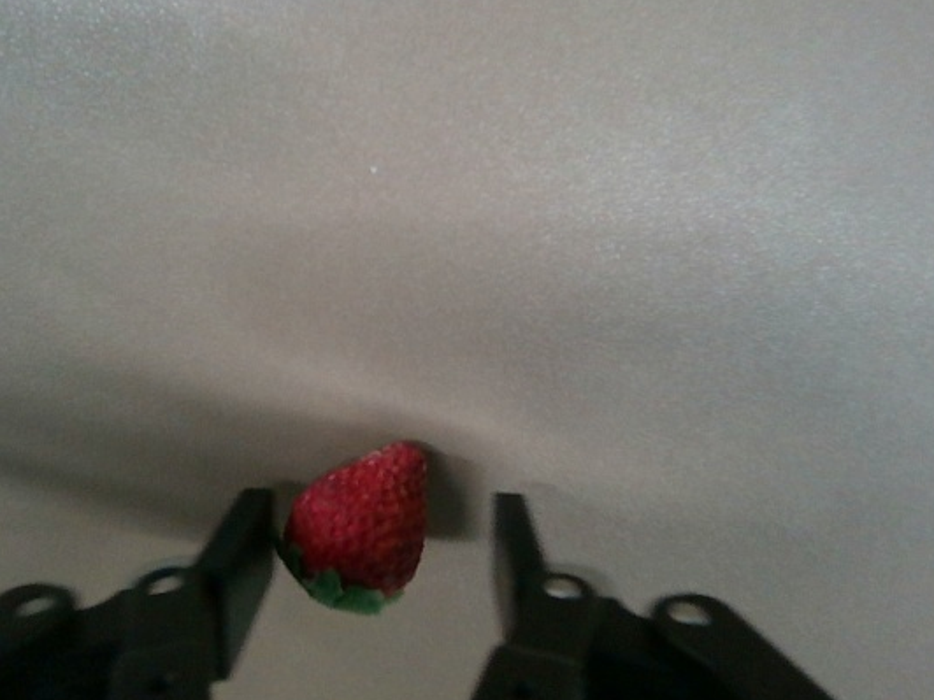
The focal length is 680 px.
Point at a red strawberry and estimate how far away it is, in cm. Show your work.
Position in the image: (362, 525)
Opposite edges: (331, 605), (383, 447)
Size in the image = √((383 − 331)² + (605 − 447)²) = 166 px
Physical size ≈ 3.4 cm
Depth = focal length × physical size ÷ size in the image = 680 × 3.4 ÷ 166 = 13.9 cm
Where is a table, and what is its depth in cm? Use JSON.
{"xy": [420, 130], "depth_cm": 14.5}
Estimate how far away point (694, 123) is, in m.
0.15
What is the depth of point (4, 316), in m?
0.15
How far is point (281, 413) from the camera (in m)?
0.16
